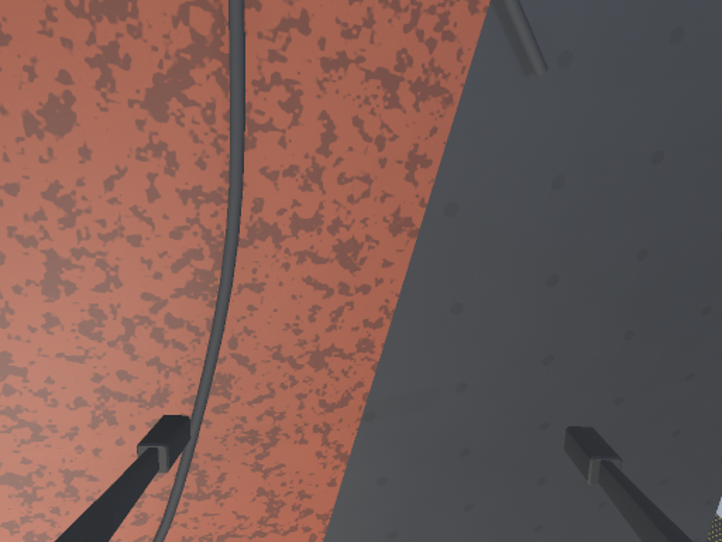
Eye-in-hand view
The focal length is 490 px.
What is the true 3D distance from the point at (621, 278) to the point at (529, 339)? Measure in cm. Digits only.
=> 4.0
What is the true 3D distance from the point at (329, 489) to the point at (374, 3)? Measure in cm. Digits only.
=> 16.6
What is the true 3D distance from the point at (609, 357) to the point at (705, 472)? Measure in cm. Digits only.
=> 12.8
